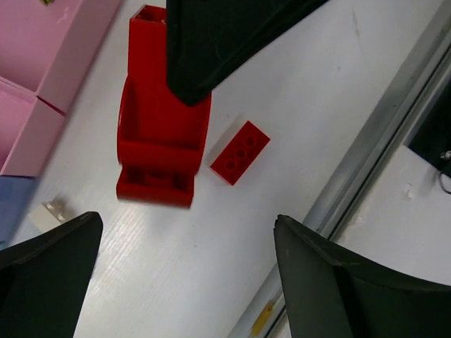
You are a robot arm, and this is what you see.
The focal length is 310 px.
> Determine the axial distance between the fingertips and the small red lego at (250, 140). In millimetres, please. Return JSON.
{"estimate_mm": 163}
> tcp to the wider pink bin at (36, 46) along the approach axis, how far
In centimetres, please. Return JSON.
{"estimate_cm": 24.1}
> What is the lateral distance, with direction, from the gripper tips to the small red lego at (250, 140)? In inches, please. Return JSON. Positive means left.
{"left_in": -2.4}
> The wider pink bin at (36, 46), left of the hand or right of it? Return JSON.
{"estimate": "left"}
